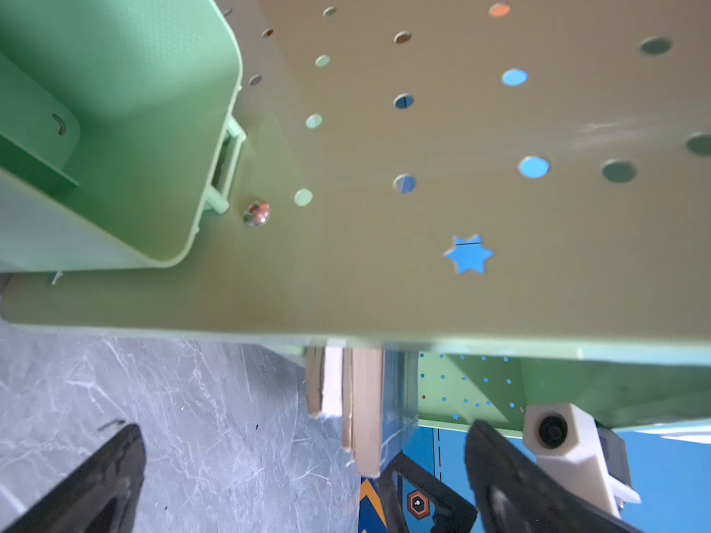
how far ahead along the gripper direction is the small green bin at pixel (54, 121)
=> 10.3 cm
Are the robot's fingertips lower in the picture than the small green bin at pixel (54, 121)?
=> yes
